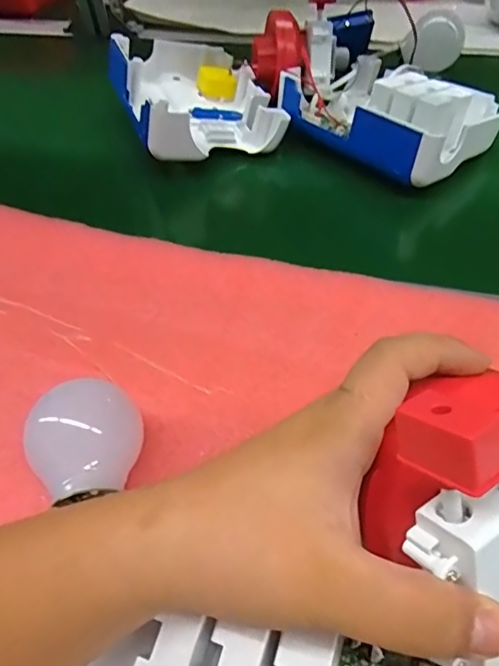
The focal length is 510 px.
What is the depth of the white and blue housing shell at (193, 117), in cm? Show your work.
Edge pixels: (116, 92), (289, 115)
Physical size ~ 17.8 cm
Apparent size = sqrt((289 - 116)**2 + (115 - 92)**2) = 175 px
Depth = focal length * physical size / apparent size = 510 * 17.8 / 175 = 51.9 cm
